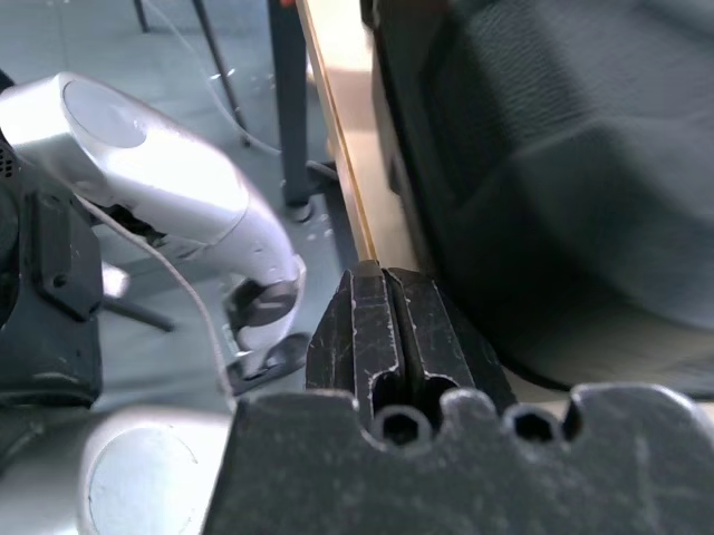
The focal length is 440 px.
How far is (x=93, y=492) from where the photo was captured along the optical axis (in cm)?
19.4

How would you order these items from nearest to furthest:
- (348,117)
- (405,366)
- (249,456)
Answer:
(249,456) < (405,366) < (348,117)

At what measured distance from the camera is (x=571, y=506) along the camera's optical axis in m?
0.040

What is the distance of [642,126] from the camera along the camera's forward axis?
7.2 cm

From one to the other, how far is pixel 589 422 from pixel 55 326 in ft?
0.725

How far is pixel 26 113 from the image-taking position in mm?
273

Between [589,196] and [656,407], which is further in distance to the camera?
[589,196]

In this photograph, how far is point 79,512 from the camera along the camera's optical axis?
0.615 ft

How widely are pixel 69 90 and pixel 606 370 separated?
33.4cm

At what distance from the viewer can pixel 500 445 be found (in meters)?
0.046

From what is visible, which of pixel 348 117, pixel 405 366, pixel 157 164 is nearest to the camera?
pixel 405 366

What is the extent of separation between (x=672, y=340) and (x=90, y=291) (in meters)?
0.232

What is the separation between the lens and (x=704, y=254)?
6.8cm

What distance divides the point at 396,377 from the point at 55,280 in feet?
0.634

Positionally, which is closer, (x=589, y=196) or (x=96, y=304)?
(x=589, y=196)

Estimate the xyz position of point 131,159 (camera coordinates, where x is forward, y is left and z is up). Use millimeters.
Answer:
(307, 155, 73)

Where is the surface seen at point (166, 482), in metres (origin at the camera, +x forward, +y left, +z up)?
(0.217, 0.092, -0.109)

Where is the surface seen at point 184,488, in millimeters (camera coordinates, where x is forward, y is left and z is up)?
(220, 84, -114)

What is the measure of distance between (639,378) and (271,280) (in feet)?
1.517

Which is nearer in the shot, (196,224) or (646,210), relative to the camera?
(646,210)

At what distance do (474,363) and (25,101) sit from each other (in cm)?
32.7

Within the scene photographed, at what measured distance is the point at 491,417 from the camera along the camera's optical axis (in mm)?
50

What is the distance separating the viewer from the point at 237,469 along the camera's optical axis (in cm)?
4.4
